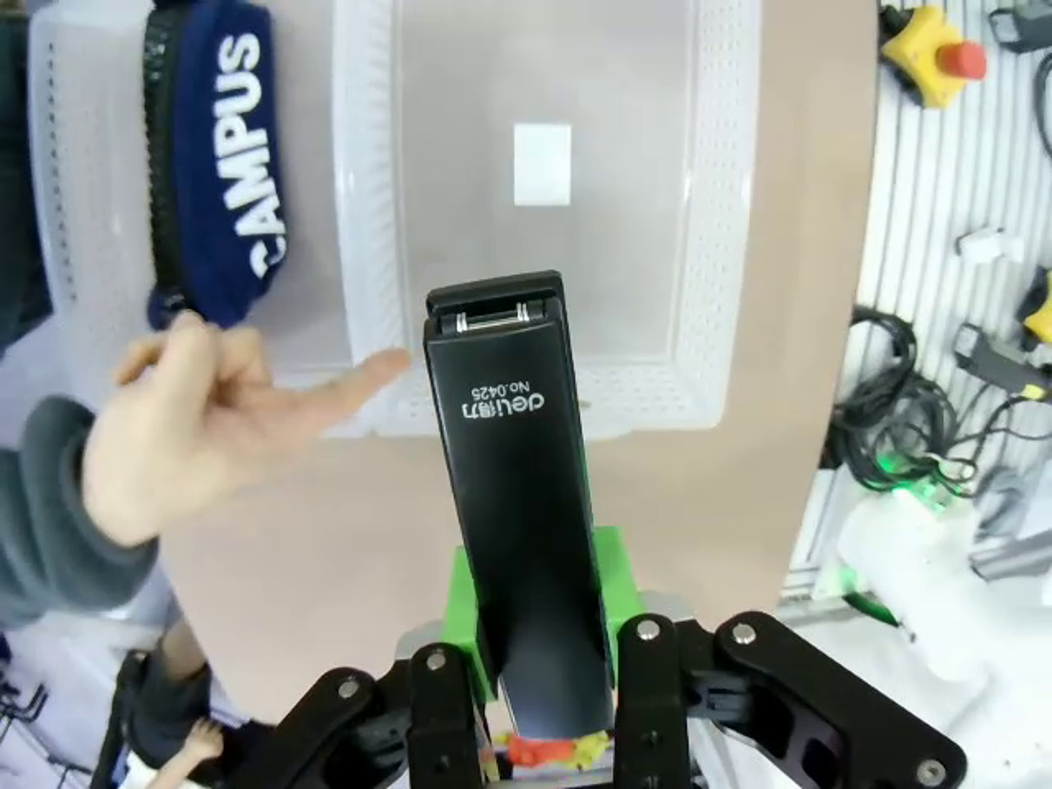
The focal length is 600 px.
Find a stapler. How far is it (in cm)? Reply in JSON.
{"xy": [513, 495], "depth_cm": 11.8}
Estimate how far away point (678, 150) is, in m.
0.351
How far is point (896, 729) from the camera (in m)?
0.069
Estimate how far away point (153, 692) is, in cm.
116.2
